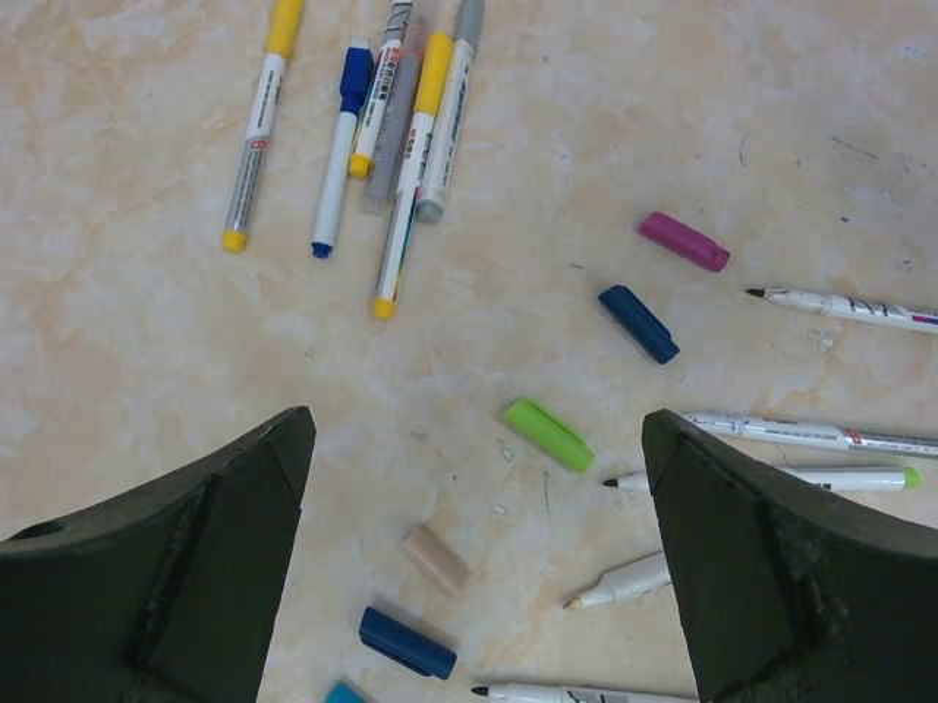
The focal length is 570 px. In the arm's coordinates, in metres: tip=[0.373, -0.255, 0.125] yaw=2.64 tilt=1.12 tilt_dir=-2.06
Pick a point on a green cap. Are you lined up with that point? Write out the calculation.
Green cap: at (550, 434)
Spot straight below the gripper: (489, 454)
Offset right in the picture ≈ 0.026 m
Offset up in the picture ≈ 0.009 m
Picture right, in the arm's axes = (cos(yaw), sin(yaw)) = (cos(2.64), sin(2.64)) = (-0.877, 0.481)
Picture up, in the arm's axes = (-sin(yaw), cos(yaw)) = (-0.481, -0.877)
Move = offset right × picture right + offset up × picture up = 0.026 × (-0.877, 0.481) + 0.009 × (-0.481, -0.877) = (-0.027, 0.005) m
Goal = tip + move = (0.373, -0.255) + (-0.027, 0.005) = (0.346, -0.250) m
Length of the move = √((-0.027)² + 0.005²) = 0.027 m
Lined up (within 0.02 m)? 0.027 ≥ 0.02, so no
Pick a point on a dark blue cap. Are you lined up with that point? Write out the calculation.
Dark blue cap: at (641, 324)
Spot straight below the gripper: (489, 454)
Offset right in the picture ≈ 0.067 m
Offset up in the picture ≈ 0.056 m
Picture right, in the arm's axes = (cos(yaw), sin(yaw)) = (cos(2.64), sin(2.64)) = (-0.877, 0.481)
Picture up, in the arm's axes = (-sin(yaw), cos(yaw)) = (-0.481, -0.877)
Move = offset right × picture right + offset up × picture up = 0.067 × (-0.877, 0.481) + 0.056 × (-0.481, -0.877) = (-0.086, -0.017) m
Goal = tip + move = (0.373, -0.255) + (-0.086, -0.017) = (0.287, -0.272) m
Length of the move = √((-0.086)² + (-0.017)²) = 0.088 m
Lined up (within 0.02 m)? 0.088 ≥ 0.02, so no
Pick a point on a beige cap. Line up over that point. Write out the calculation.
Beige cap: at (436, 557)
Spot straight below the gripper: (489, 454)
Offset right in the picture ≈ -0.023 m
Offset up in the picture ≈ -0.042 m
Picture right, in the arm's axes = (cos(yaw), sin(yaw)) = (cos(2.64), sin(2.64)) = (-0.877, 0.481)
Picture up, in the arm's axes = (-sin(yaw), cos(yaw)) = (-0.481, -0.877)
Move = offset right × picture right + offset up × picture up = -0.023 × (-0.877, 0.481) + (-0.042) × (-0.481, -0.877) = (0.040, 0.026) m
Goal = tip + move = (0.373, -0.255) + (0.040, 0.026) = (0.413, -0.229) m
Length of the move = √(0.040² + 0.026²) = 0.048 m
Already lined up (within 0.02 m)? 0.048 ≥ 0.02, so no
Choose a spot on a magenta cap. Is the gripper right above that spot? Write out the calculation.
Magenta cap: at (685, 242)
Spot straight below the gripper: (489, 454)
Offset right in the picture ≈ 0.089 m
Offset up in the picture ≈ 0.095 m
Picture right, in the arm's axes = (cos(yaw), sin(yaw)) = (cos(2.64), sin(2.64)) = (-0.877, 0.481)
Picture up, in the arm's axes = (-sin(yaw), cos(yaw)) = (-0.481, -0.877)
Move = offset right × picture right + offset up × picture up = 0.089 × (-0.877, 0.481) + 0.095 × (-0.481, -0.877) = (-0.124, -0.041) m
Goal = tip + move = (0.373, -0.255) + (-0.124, -0.041) = (0.249, -0.296) m
Length of the move = √((-0.124)² + (-0.041)²) = 0.131 m
Lined up (within 0.02 m)? 0.131 ≥ 0.02, so no
